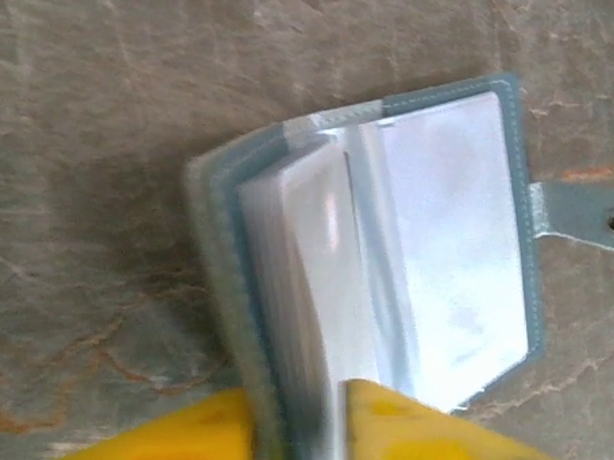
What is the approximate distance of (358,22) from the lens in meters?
0.148

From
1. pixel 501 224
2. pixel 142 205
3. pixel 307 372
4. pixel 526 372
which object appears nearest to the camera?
pixel 307 372

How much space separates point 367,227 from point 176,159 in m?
0.053

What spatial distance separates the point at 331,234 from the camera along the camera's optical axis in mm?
124

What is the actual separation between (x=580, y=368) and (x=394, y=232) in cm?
13.8

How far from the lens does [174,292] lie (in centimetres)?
12.3

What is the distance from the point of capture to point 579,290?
0.742 ft

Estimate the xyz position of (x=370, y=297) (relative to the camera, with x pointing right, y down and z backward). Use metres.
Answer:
(0.017, 0.018, -0.143)

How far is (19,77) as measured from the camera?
0.101 meters

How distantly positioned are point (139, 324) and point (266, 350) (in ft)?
0.120

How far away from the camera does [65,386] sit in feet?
0.362

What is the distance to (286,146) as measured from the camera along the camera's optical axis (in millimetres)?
128

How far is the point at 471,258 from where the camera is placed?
0.553 ft

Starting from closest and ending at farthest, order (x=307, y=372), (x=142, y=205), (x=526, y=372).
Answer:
(x=307, y=372), (x=142, y=205), (x=526, y=372)

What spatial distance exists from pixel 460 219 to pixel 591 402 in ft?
0.440

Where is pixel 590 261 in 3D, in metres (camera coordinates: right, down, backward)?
(0.122, 0.013, -0.230)

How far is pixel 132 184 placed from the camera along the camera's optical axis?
0.115 meters

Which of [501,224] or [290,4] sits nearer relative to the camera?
[290,4]

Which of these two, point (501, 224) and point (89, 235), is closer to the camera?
point (89, 235)

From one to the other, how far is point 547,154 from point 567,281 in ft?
0.178

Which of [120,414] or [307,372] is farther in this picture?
[120,414]

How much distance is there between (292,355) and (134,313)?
4.2 centimetres

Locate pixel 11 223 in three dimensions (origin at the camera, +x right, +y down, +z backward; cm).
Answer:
(-5.8, -0.1, -10.2)
